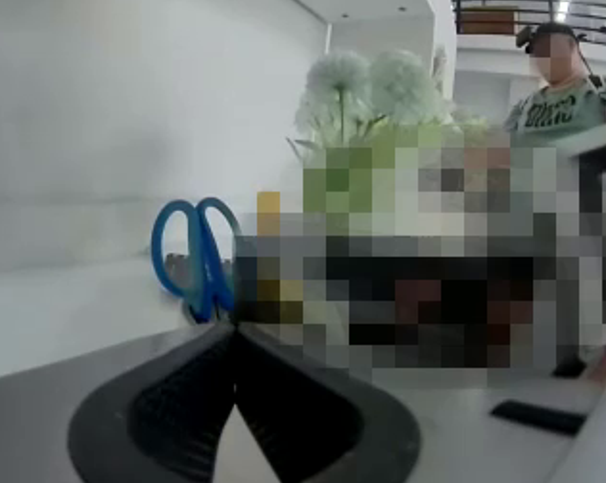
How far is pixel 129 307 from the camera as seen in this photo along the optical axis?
0.27 meters

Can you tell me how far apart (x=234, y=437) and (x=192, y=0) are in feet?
1.65

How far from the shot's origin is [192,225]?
0.568 feet

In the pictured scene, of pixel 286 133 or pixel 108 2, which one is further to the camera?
pixel 286 133

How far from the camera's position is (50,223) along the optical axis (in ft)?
0.87

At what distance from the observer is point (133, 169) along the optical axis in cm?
34.4

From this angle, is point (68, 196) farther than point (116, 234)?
No

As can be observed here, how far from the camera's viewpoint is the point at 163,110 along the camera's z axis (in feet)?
1.14

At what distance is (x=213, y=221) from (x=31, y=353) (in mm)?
348

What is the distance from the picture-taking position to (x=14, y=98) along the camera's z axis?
188mm

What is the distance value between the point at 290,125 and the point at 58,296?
0.52 m

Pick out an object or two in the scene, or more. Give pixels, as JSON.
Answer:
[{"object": "scissors", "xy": [190, 255]}]

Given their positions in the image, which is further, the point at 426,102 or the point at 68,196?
the point at 68,196

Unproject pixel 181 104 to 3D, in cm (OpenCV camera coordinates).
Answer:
(-17.6, -20.1, 36.7)

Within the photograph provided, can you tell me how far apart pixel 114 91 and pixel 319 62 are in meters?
0.26

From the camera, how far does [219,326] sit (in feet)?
0.34

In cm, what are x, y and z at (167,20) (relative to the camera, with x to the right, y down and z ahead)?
(-17.6, -30.6, 29.4)

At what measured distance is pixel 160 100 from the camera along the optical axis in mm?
337
